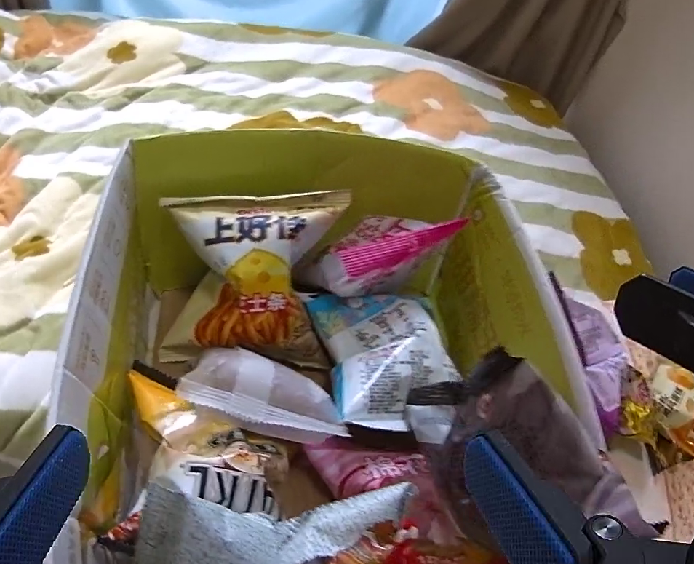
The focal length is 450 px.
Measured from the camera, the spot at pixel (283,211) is 0.25 meters away.
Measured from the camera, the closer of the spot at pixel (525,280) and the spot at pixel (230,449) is the spot at pixel (230,449).
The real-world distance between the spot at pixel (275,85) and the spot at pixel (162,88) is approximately 0.23 meters.
